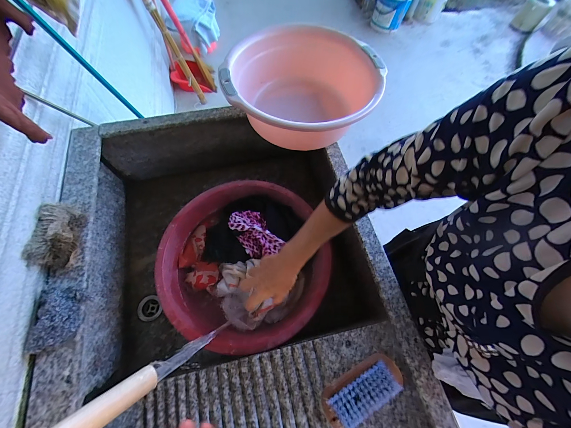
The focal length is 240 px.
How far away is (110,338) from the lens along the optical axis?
515 millimetres

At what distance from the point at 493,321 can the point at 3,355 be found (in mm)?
585

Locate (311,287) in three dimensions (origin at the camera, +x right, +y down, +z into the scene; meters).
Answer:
(0.058, 0.165, 0.540)

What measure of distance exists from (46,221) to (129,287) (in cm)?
27.4

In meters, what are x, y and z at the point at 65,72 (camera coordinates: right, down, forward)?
(-0.506, -0.328, 0.554)

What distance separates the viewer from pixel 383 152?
0.322 metres

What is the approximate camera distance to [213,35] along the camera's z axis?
65.23 inches

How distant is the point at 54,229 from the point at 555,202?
0.628 metres

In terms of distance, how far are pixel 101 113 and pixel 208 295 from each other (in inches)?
23.53

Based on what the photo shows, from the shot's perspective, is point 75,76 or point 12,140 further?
point 75,76

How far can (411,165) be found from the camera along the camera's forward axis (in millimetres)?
275

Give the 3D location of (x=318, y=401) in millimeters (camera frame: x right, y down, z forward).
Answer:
(54, 310, 396)

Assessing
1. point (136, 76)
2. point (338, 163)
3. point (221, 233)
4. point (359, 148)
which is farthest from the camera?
point (359, 148)

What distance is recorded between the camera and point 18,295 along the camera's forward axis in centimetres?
35.8

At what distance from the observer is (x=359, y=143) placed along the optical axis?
5.208 ft

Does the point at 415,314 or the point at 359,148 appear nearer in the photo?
the point at 415,314

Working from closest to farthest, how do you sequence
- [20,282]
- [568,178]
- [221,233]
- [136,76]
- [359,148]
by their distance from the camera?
[568,178] → [20,282] → [221,233] → [136,76] → [359,148]

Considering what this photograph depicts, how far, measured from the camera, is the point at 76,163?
0.510 m

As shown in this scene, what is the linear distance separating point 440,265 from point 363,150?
1474mm

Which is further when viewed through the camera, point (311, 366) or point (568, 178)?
point (311, 366)

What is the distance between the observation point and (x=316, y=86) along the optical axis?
658mm

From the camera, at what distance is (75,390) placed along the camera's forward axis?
354 mm

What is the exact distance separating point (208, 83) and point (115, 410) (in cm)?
177.1
